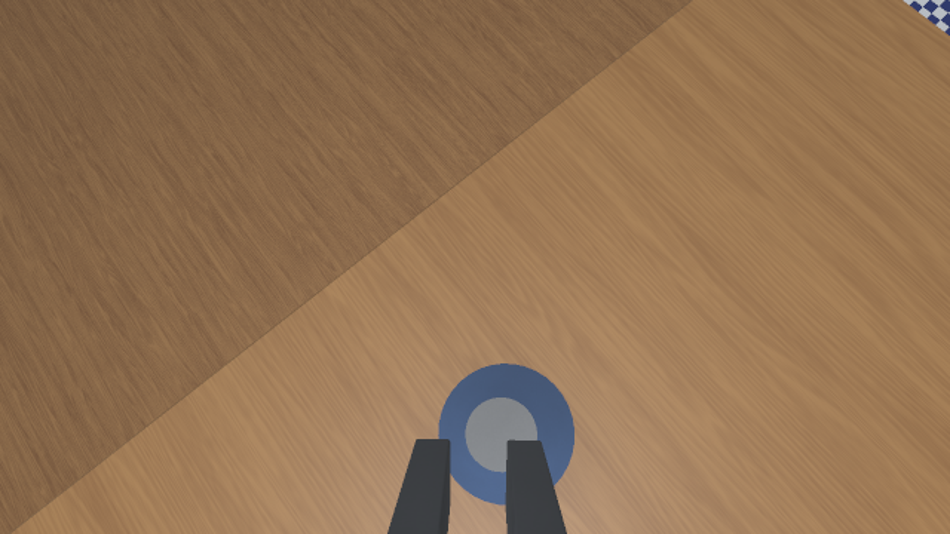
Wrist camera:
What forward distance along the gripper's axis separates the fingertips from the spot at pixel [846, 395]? Approx. 24.3 cm
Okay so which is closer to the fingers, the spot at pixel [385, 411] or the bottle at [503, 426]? The bottle at [503, 426]
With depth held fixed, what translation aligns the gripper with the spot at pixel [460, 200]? Left by 1.5 cm and up by 2.5 cm
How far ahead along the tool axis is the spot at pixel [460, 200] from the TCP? Approx. 32.6 cm
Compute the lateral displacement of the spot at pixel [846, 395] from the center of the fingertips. Right by 23.6 cm
